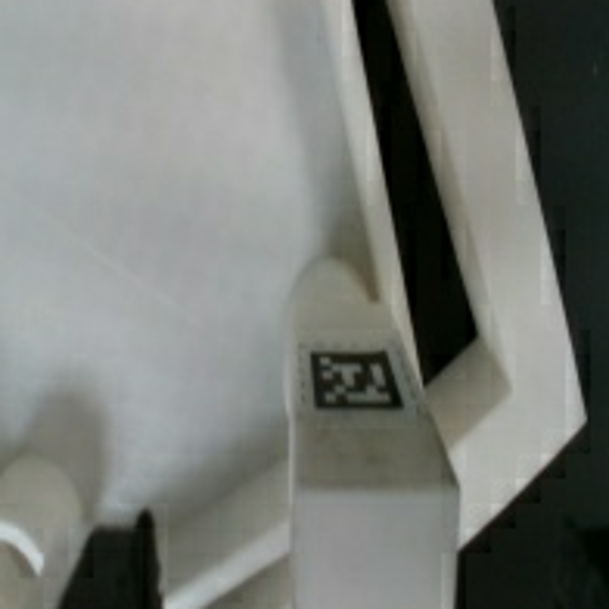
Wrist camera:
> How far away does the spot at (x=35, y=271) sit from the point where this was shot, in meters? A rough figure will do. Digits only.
0.16
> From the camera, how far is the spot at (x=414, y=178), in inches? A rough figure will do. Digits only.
6
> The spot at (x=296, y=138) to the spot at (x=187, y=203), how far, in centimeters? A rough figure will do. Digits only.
4
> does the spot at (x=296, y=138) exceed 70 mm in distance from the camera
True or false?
True.
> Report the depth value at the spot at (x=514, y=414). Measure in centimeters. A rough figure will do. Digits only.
15
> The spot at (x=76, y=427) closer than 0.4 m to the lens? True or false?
True.
